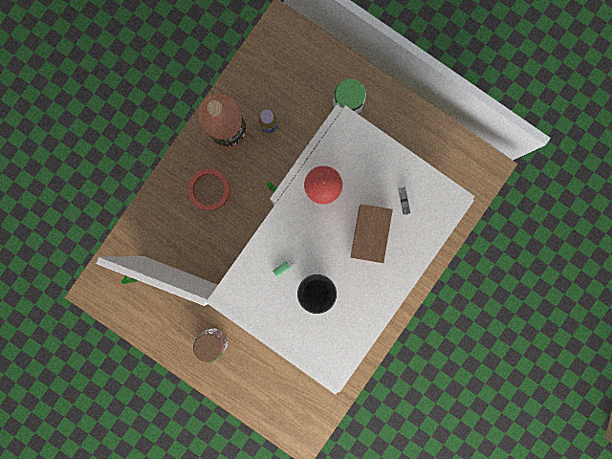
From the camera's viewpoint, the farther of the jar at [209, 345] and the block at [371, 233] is the jar.
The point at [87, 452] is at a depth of 2.85 m.
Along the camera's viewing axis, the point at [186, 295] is 1.52 m out.
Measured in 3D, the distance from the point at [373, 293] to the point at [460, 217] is 0.22 m.
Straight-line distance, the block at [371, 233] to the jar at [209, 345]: 0.57 m.
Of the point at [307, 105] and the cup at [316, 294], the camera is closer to the cup at [316, 294].
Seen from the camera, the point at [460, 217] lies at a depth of 1.52 m.
